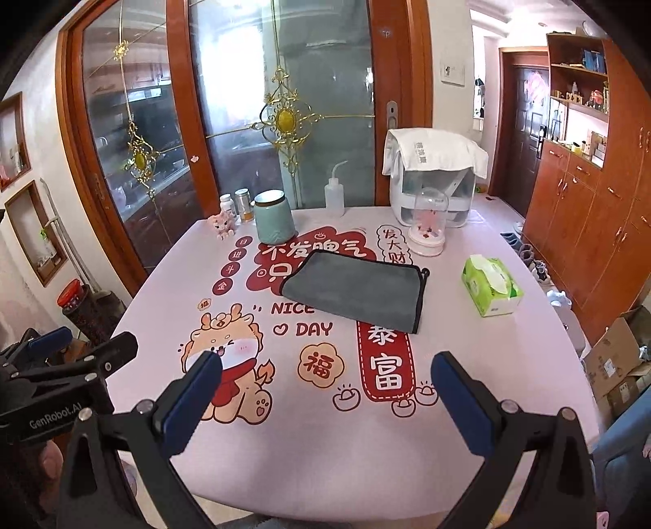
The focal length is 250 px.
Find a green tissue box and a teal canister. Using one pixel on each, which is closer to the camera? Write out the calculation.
Green tissue box: pixel (496, 294), depth ≈ 42.7 cm
Teal canister: pixel (274, 221), depth ≈ 66.6 cm
Comparison: 42.7 < 66.6
Closer: green tissue box
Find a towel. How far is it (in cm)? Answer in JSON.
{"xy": [421, 149], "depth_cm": 57.3}
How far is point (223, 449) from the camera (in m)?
0.303
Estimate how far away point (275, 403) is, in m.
0.370
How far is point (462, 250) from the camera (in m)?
0.643
